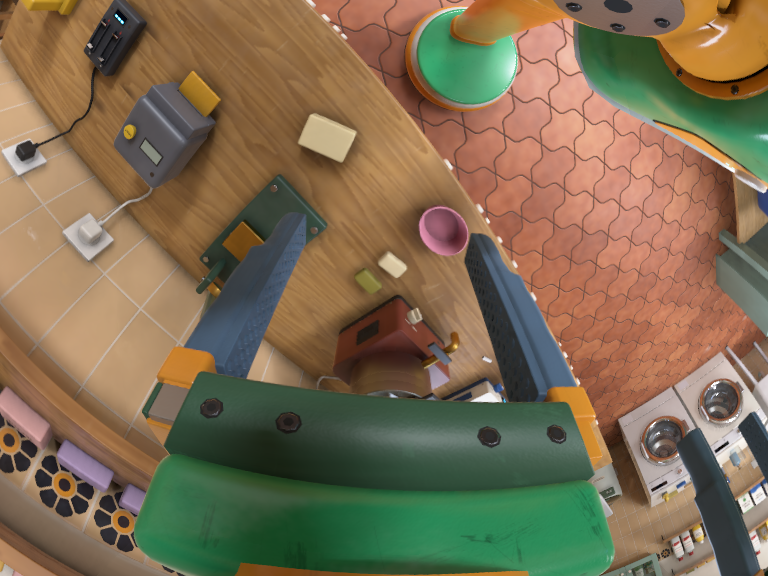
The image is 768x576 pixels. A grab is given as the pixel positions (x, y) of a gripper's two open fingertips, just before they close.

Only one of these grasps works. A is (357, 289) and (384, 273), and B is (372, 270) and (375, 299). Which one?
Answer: A

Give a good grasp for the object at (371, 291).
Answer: [[357, 286], [378, 272]]

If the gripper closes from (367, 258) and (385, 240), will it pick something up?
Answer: No

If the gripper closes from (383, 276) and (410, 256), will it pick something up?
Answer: Yes

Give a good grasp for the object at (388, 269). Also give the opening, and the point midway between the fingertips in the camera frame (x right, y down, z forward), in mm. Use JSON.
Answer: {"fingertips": [[383, 273], [402, 254]], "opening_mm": 56, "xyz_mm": [17, -45, 647]}

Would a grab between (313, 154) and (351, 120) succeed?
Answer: Yes

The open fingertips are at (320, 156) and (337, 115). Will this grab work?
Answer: Yes

